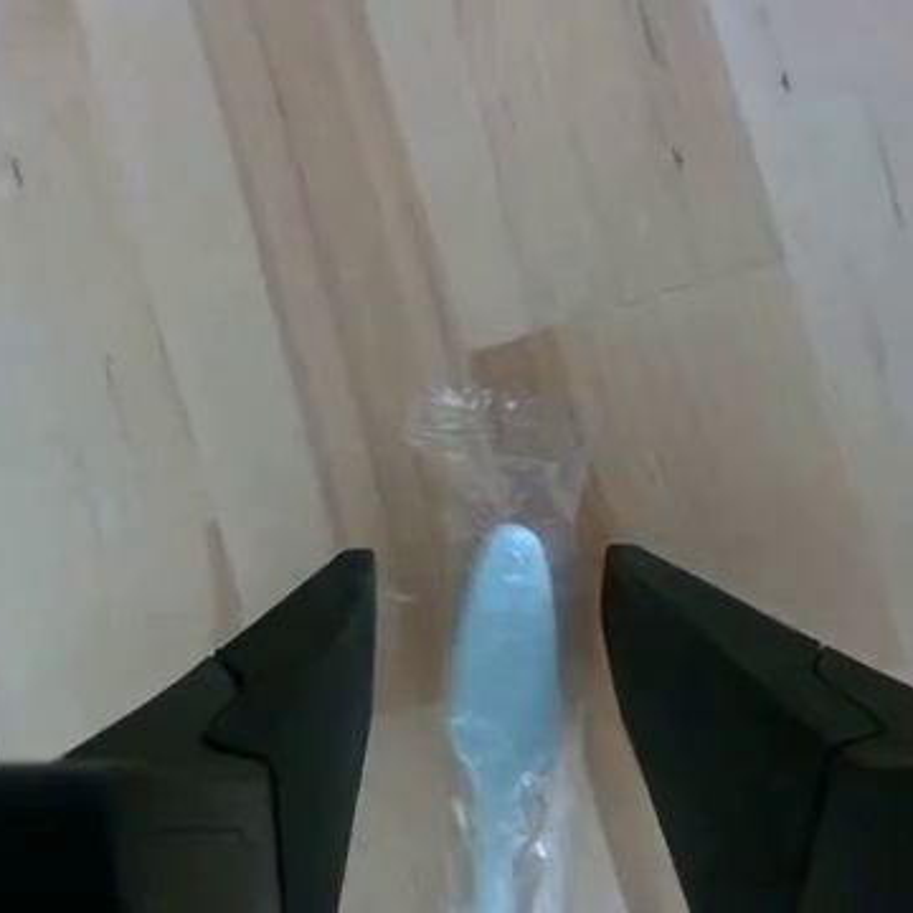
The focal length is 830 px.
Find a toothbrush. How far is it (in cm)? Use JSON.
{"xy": [508, 660], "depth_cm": 10.8}
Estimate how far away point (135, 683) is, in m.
0.129
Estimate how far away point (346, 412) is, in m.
0.119
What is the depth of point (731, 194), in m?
0.106
